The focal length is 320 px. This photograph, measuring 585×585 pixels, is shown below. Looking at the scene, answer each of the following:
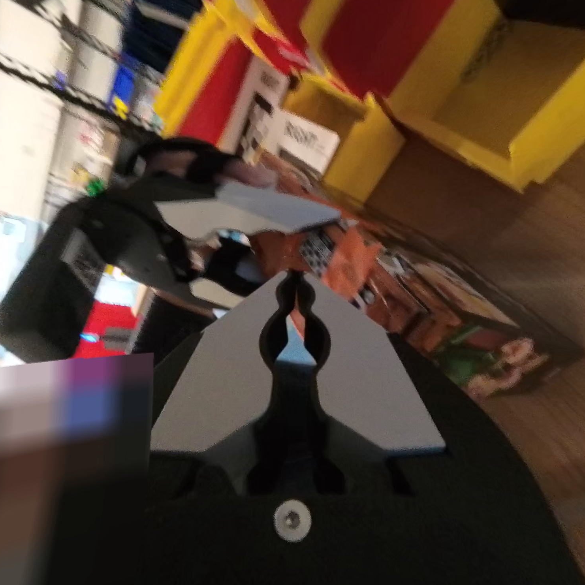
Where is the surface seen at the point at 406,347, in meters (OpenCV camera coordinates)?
(0.032, 0.016, 0.089)

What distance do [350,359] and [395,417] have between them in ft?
0.066

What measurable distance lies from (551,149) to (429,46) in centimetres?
20.0

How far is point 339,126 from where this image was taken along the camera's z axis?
1.881 ft

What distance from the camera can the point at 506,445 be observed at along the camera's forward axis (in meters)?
0.064

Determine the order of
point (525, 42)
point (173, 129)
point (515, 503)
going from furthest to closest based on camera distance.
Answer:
point (173, 129) → point (525, 42) → point (515, 503)

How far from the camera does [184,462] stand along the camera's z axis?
0.062 m

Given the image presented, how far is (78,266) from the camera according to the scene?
19.7 centimetres

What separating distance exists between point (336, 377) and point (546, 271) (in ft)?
1.076

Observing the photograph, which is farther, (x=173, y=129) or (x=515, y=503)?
(x=173, y=129)

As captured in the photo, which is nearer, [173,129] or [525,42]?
[525,42]

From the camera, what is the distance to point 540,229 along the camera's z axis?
31.6cm

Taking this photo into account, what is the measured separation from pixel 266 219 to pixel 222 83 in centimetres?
69.9

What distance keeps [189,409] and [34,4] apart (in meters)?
1.547

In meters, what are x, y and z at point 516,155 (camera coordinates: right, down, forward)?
(0.188, -0.115, 0.267)

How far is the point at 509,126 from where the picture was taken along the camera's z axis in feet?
1.169

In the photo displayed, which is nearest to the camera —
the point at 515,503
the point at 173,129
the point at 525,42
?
the point at 515,503

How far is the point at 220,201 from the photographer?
0.553 feet

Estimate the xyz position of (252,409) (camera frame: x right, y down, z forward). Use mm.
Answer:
(-9, 27, 72)

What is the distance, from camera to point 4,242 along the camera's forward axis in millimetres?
4537

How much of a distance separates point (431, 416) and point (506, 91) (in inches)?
17.62

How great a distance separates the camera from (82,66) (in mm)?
4314
